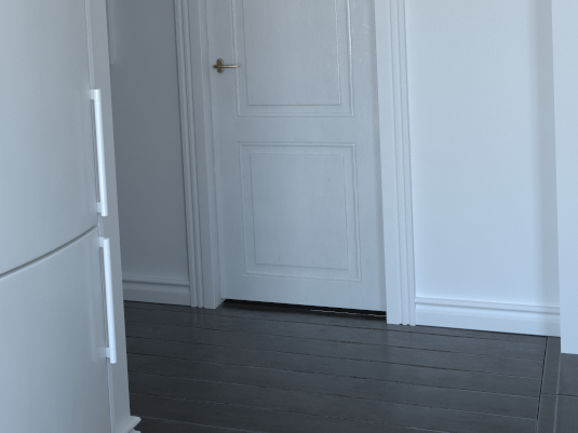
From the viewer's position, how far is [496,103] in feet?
13.0

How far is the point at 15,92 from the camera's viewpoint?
2247 mm

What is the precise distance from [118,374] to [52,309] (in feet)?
2.12

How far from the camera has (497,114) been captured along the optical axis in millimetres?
3971

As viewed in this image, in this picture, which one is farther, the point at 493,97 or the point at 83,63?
the point at 493,97

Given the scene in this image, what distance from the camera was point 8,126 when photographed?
2233 mm

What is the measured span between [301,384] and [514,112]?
138cm

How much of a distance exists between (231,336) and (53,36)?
6.79 feet

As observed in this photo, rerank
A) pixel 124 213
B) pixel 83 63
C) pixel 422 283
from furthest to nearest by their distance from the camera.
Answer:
pixel 124 213 → pixel 422 283 → pixel 83 63

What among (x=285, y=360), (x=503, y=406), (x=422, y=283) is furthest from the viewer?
(x=422, y=283)

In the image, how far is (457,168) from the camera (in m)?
4.07

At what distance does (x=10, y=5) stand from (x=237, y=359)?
2087 mm

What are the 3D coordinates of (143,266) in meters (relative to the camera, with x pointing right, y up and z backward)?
(-0.70, -0.24, -4.63)

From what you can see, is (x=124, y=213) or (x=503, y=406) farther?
(x=124, y=213)

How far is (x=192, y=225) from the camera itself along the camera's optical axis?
14.7 feet

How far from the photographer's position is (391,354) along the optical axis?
3.95 meters

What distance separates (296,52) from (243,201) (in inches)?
29.3

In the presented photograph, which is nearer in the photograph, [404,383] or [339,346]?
[404,383]

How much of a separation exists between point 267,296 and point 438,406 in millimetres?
1229

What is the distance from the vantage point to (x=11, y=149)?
2.25m

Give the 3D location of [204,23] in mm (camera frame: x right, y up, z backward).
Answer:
(-380, 877, -4269)

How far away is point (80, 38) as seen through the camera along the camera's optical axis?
101 inches

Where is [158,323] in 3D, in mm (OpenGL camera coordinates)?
(-588, -474, -4353)
